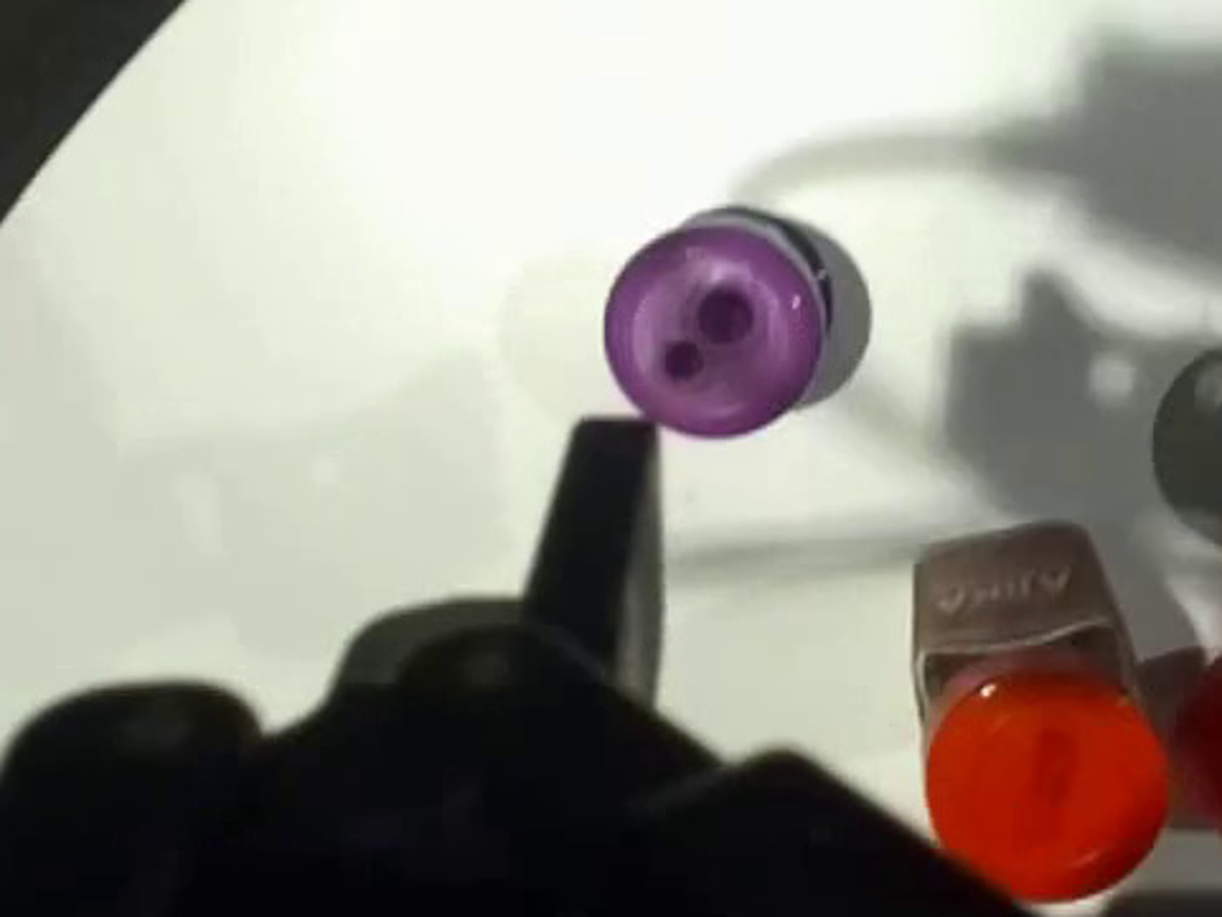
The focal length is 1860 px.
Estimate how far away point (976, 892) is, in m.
0.089
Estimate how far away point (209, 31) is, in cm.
43.8
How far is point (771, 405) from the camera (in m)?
0.377
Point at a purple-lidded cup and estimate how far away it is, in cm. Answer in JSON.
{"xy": [722, 285], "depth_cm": 37.5}
